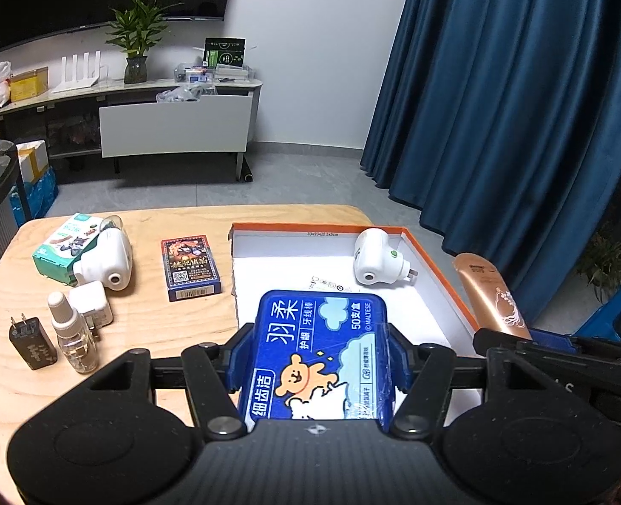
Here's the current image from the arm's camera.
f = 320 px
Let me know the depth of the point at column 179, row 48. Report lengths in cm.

125.0 centimeters

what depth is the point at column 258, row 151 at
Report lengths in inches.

69.5 inches

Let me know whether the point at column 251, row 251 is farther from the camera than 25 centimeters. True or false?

true

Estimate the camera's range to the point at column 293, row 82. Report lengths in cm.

155.1 centimeters

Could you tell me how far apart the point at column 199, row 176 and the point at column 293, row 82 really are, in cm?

72.2 centimeters

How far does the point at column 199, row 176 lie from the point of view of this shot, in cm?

141.0 centimeters

